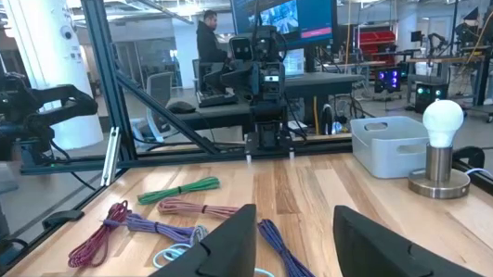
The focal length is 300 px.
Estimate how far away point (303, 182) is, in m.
0.607
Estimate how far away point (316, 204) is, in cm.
51.7
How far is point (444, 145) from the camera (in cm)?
50.3
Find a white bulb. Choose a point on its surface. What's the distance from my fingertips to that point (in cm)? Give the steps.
Where the fingertips would meet: at (296, 217), depth ≈ 10.9 cm
White bulb: at (443, 114), depth ≈ 48.5 cm
Ahead = object depth − fingertip depth = 48.5 − 10.9 = 37.6 cm
Right of the fingertips ≈ 27.4 cm
Down from the fingertips ≈ -10.2 cm
Distance = √(ahead² + right² + down²) = √(37.6² + 27.4² + (-10.2)²) = 47.6 cm
